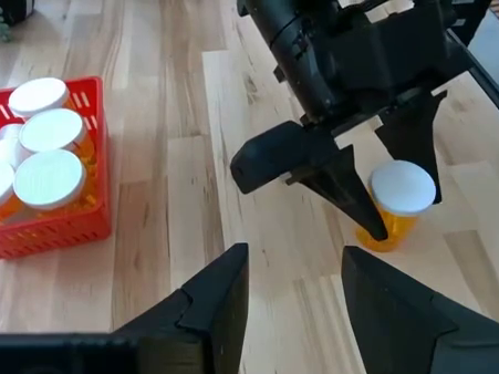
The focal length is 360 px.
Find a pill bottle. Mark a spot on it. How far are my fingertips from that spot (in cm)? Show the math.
Where the fingertips would meet: at (301, 265), depth ≈ 11.0 cm
Pill bottle: at (55, 187), depth ≈ 23.8 cm
Forward = object depth − fingertip depth = 23.8 − 11.0 = 12.8 cm
Right of the fingertips ≈ -15.2 cm
Down from the fingertips ≈ -2.9 cm
Total distance = √(forward² + right² + down²) = √(12.8² + (-15.2)² + (-2.9)²) = 20.1 cm
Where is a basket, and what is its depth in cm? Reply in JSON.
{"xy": [13, 241], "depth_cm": 25.4}
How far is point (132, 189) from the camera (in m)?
0.323
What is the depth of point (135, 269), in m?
0.279
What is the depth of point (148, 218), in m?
0.306
